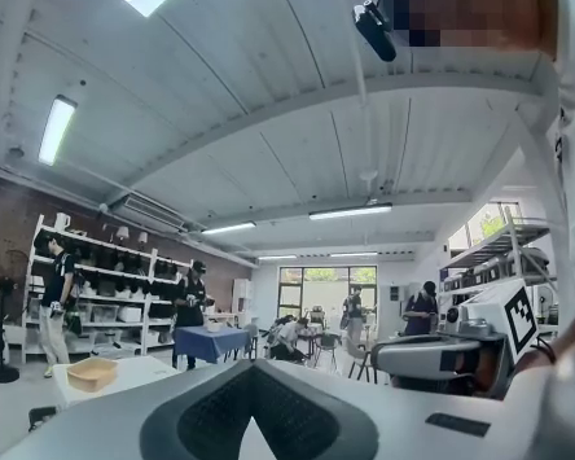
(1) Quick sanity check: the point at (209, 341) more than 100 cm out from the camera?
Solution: Yes
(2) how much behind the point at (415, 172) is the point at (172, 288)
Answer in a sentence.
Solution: That's about 91 cm.
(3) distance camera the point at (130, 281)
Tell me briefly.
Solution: Depth: 261 cm.
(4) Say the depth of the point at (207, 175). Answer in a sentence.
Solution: It's 270 cm away.
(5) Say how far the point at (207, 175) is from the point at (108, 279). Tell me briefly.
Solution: ~236 cm
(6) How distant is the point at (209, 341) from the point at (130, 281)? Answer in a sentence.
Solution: My estimate is 209 cm.
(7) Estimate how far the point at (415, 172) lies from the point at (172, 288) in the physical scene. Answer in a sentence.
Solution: I'd say 461 cm.
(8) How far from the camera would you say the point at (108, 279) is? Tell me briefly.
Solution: Estimated at 229 cm.
